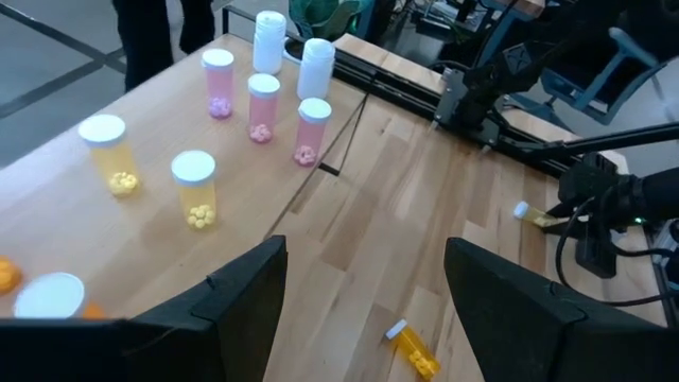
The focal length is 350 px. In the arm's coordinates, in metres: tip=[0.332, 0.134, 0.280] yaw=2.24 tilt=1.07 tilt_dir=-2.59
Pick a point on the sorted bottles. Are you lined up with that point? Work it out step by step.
Sorted bottles: pixel (195, 188)
Going straight down, the gripper lands at: (311, 369)
Gap right in the image ~ -0.087 m
Gap up in the image ~ 0.091 m
Image right, in the arm's axes = (cos(yaw), sin(yaw)) = (cos(2.24), sin(2.24)) = (-0.620, 0.784)
Image up, in the arm's axes = (-sin(yaw), cos(yaw)) = (-0.784, -0.620)
Move = gap right * image right + gap up * image up = -0.087 * (-0.620, 0.784) + 0.091 * (-0.784, -0.620) = (-0.017, -0.125) m
Goal = tip + move = (0.332, 0.134) + (-0.017, -0.125) = (0.315, 0.009) m
Distance to move = sqrt((-0.017)**2 + (-0.125)**2) = 0.126 m
Lined up (within 0.02 m)? 0.126 >= 0.02, so no
